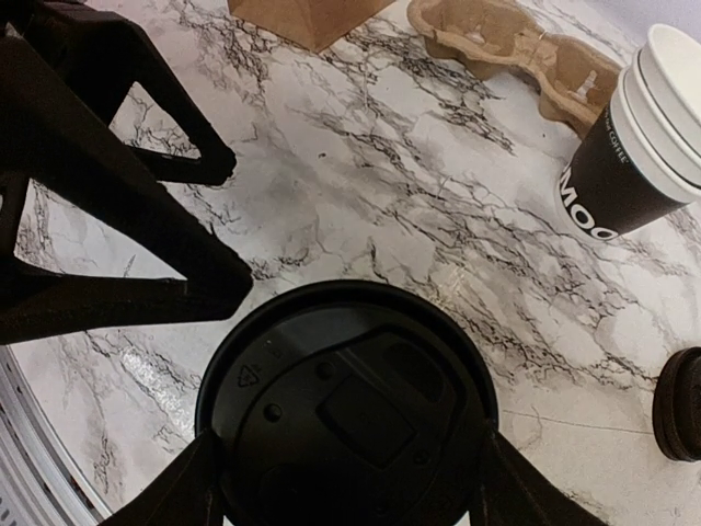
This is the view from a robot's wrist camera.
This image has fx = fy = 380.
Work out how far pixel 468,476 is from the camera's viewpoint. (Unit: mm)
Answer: 81 millimeters
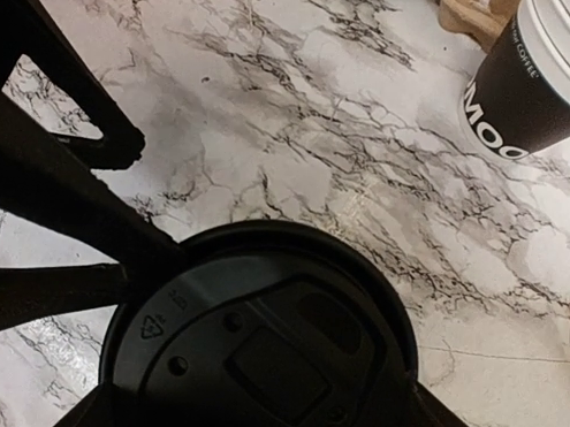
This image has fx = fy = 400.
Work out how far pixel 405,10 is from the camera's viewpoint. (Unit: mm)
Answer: 275 millimeters
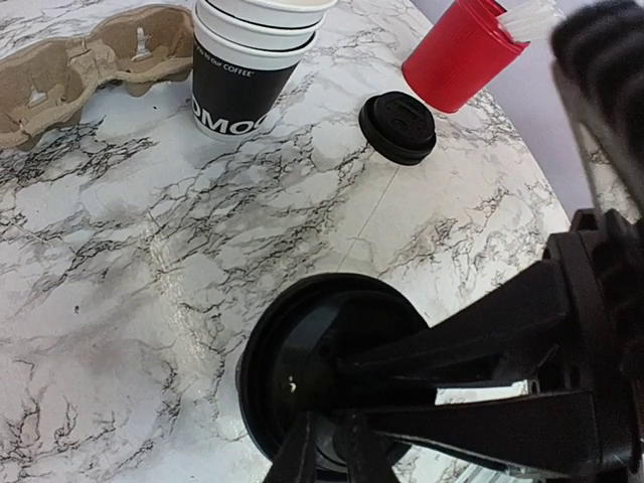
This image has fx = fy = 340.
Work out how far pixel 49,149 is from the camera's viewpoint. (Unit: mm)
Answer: 203 millimeters
